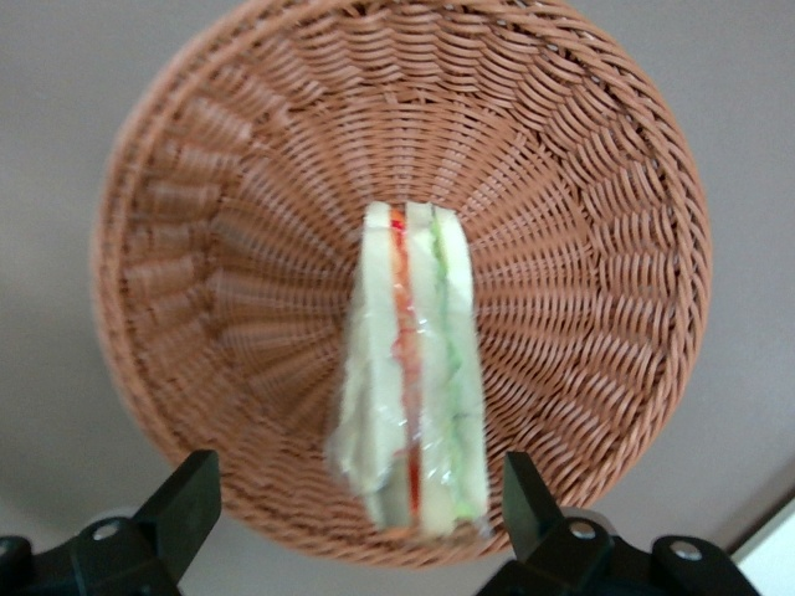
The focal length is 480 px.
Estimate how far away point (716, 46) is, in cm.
24.6
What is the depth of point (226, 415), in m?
0.274
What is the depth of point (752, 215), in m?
0.268
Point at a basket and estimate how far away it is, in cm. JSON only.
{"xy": [572, 186], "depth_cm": 25.7}
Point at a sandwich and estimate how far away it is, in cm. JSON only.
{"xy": [411, 397], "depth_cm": 17.8}
